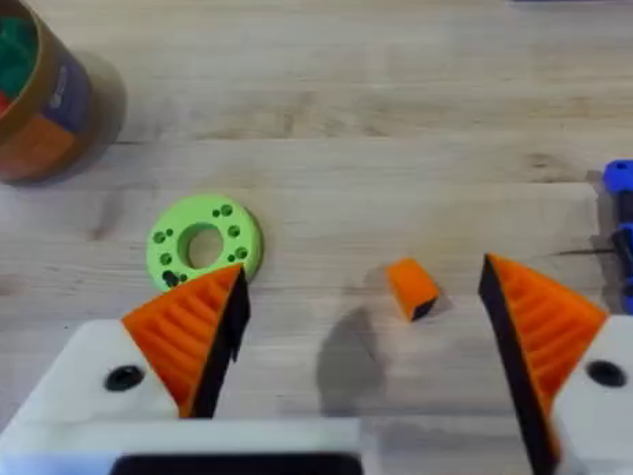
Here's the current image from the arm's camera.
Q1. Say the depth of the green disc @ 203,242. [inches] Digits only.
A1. 16.9

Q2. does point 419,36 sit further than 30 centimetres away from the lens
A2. yes

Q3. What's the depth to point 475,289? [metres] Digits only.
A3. 0.390

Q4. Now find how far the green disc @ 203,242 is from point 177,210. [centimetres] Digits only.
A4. 3.3

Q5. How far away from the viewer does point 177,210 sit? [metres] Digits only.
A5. 0.421

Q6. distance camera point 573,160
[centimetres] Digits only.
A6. 40.3

